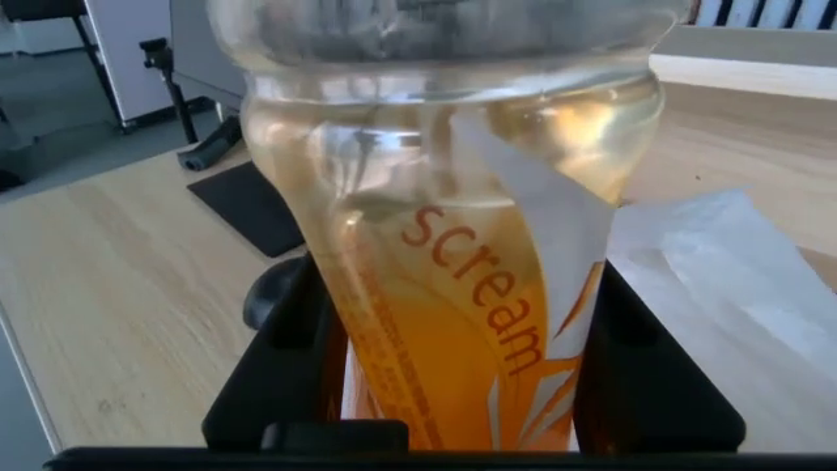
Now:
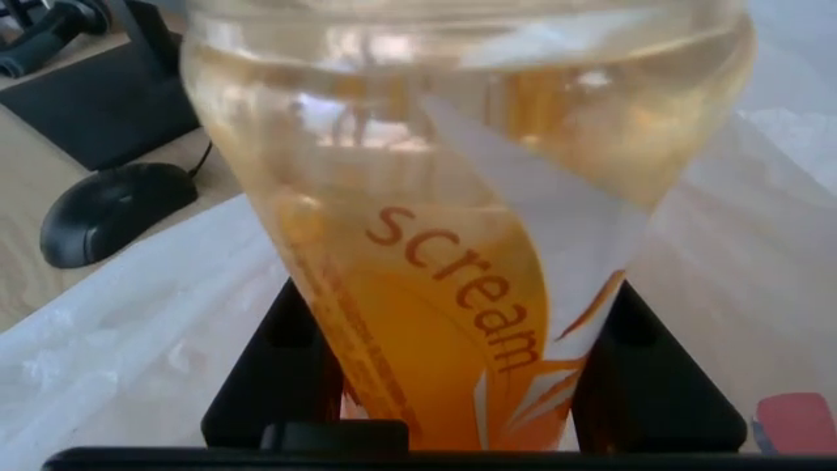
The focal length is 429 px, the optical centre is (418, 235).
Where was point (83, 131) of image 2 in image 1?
[255, 223]
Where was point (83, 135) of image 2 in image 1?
[256, 226]
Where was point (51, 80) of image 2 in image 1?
[227, 177]
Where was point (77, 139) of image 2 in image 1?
[252, 229]
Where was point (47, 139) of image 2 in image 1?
[229, 225]
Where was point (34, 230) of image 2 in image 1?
[230, 298]
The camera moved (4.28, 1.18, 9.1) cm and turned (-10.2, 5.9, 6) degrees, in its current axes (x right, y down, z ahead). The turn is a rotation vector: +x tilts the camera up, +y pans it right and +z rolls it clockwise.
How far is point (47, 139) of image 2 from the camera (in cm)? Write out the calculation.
Match in image 1: (229, 225)
Lens distortion: small
Without the rotation = (229, 225) rotated by (10.2, -5.9, -6) degrees = (166, 169)
Parallax in x = 166 - 47 = 119 px
Pixels from centre = 166 - 418 = -252 px
Depth = (focal length × move right - pixels from centre × move ahead) / parallax = (429 × 4.28 - (-252) × 9.1) / 119 = (1836.12 - (-2293.2)) / 119 = 4129.32 / 119 = 34.7 cm
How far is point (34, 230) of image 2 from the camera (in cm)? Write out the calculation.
Match in image 1: (230, 298)
Lens distortion: small
Without the rotation = (230, 298) rotated by (10.2, -5.9, -6) degrees = (182, 245)
Parallax in x = 182 - 34 = 148 px
Pixels from centre = 182 - 418 = -236 px
Depth = (focal length × move right - pixels from centre × move ahead) / parallax = (429 × 4.28 - (-236) × 9.1) / 148 = (1836.12 - (-2147.6)) / 148 = 3983.72 / 148 = 26.9 cm
